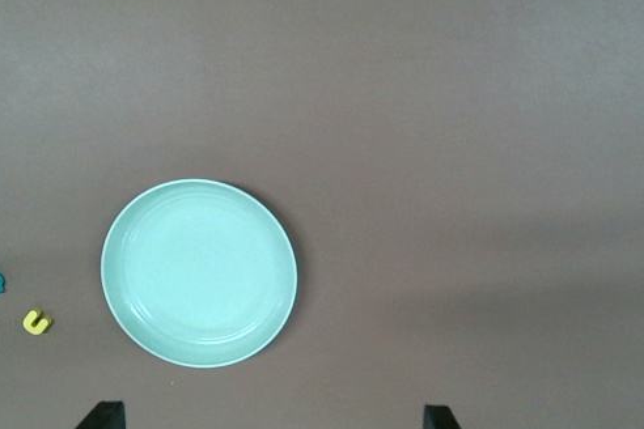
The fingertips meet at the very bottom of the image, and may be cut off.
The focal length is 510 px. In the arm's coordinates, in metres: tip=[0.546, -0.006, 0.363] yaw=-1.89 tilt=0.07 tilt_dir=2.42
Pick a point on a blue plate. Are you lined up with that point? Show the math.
Blue plate: pixel (199, 266)
Where the gripper would land: (307, 227)
Gap right in the picture: about -0.113 m
Gap up in the picture: about -0.040 m
Picture right, in the arm's axes = (cos(yaw), sin(yaw)) = (cos(-1.89), sin(-1.89)) = (-0.314, -0.949)
Picture up, in the arm's axes = (-sin(yaw), cos(yaw)) = (0.949, -0.314)
Move = gap right * picture right + gap up * picture up = -0.113 * (-0.314, -0.949) + (-0.040) * (0.949, -0.314) = (-0.002, 0.120) m
Target = tip + move = (0.546, -0.006) + (-0.002, 0.120) = (0.544, 0.114) m
Length of the move = sqrt((-0.002)^2 + 0.120^2) = 0.120 m
Lined up (within 0.02 m)? 0.120 >= 0.02, so no
